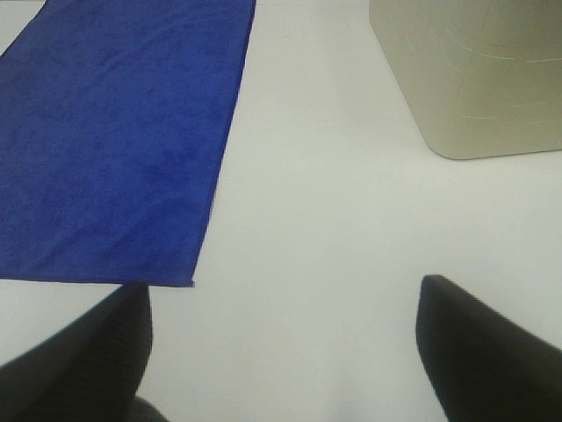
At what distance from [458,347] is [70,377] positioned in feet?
0.256

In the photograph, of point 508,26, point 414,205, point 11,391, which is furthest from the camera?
point 414,205

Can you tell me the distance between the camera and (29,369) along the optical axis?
0.076m

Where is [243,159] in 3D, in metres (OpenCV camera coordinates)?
(-0.038, -0.036, 0.440)

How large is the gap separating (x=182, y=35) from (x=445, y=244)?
414 mm

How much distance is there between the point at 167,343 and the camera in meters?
0.335

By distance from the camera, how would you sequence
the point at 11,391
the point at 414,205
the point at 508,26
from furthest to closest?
the point at 414,205 > the point at 508,26 > the point at 11,391

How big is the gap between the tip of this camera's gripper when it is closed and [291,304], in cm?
23.5

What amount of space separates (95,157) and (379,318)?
0.316m

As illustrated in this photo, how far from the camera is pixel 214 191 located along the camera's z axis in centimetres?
42.3

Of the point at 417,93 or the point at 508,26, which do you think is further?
the point at 417,93

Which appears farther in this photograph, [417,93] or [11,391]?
[417,93]

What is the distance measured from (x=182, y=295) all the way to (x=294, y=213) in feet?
0.398

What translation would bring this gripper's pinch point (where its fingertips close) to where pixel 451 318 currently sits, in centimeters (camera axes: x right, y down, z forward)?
(3.8, -0.4, -2.1)

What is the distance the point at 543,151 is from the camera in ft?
1.346

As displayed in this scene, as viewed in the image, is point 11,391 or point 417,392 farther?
point 417,392

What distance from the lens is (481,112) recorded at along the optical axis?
0.359 m

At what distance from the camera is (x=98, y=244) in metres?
0.391

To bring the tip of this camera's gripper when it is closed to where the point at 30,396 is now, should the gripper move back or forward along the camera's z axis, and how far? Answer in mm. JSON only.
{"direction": "back", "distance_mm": 52}

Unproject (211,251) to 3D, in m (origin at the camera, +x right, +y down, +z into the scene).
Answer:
(-0.061, 0.048, 0.385)

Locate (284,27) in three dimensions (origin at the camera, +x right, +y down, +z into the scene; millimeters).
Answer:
(4, -216, 566)

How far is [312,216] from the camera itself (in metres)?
0.397

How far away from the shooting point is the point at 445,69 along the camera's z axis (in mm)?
360

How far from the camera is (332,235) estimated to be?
1.261 feet

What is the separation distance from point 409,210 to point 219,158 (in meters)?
0.191

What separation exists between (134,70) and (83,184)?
0.557 feet

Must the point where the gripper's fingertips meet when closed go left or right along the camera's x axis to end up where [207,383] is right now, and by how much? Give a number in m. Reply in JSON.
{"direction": "left", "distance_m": 0.053}
